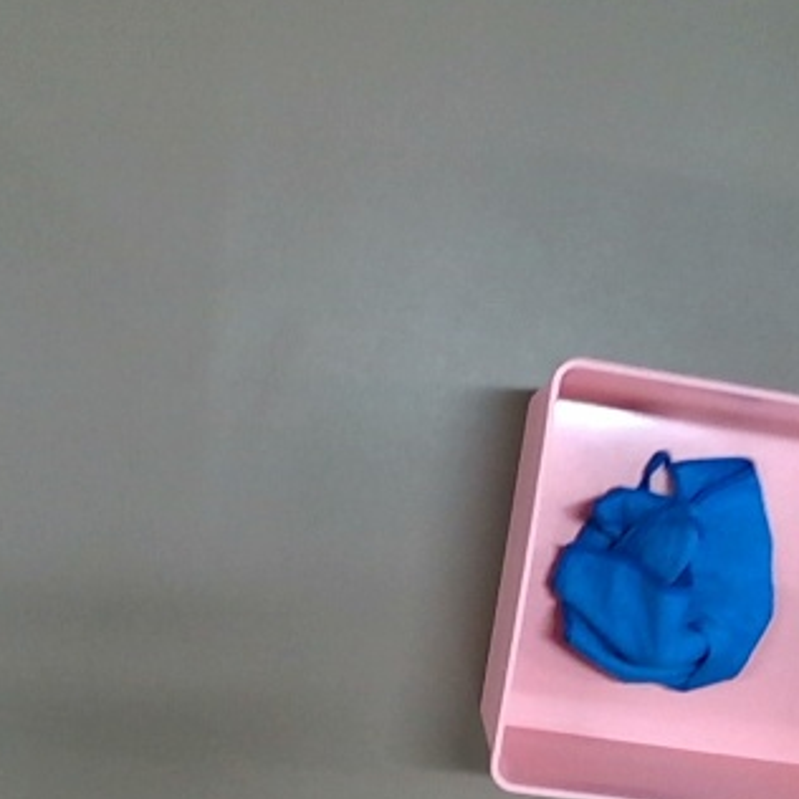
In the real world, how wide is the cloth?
0.141 metres
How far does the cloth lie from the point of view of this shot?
0.602 metres
